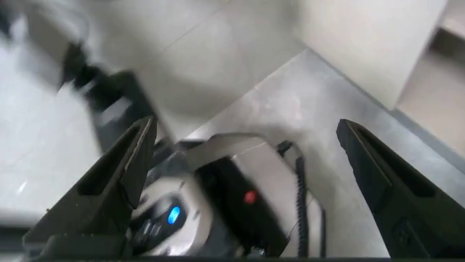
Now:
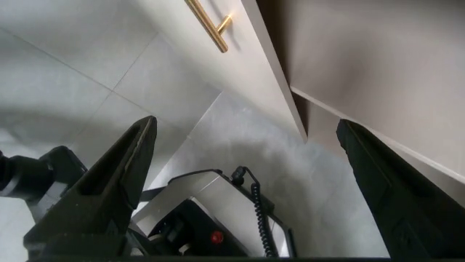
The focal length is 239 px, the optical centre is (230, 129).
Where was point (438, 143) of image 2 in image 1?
out of view
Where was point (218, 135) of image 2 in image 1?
[287, 92]
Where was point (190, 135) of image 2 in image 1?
[257, 87]
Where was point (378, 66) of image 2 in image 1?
out of view
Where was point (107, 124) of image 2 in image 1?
[197, 43]
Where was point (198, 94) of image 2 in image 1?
[281, 46]
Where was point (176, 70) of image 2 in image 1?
[274, 12]
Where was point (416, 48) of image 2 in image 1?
out of view
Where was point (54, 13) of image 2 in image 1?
out of view
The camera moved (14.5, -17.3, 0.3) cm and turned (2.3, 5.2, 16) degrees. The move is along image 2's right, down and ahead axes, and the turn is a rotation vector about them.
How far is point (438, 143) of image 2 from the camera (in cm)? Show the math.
In image 1: out of view, so can't triangulate
Estimated depth ≈ 32.9 cm
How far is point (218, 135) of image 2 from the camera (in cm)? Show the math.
In image 1: (287, 92)
Lens distortion: small
With the camera's turn undone = (287, 92) rotated by (-2.3, -5.2, -16) degrees = (254, 91)
Shift in y = 91 − 135 = -44 px
Pixels from centre = 91 − 129 = -38 px
Depth = (focal length × move down − pixels from centre × move ahead) / shift = (239 × (-17.3) − (-38) × 0.3) / (-44) = (-4134.7 − (-11.4)) / (-44) = -4123.3 / (-44) = 93.7 cm
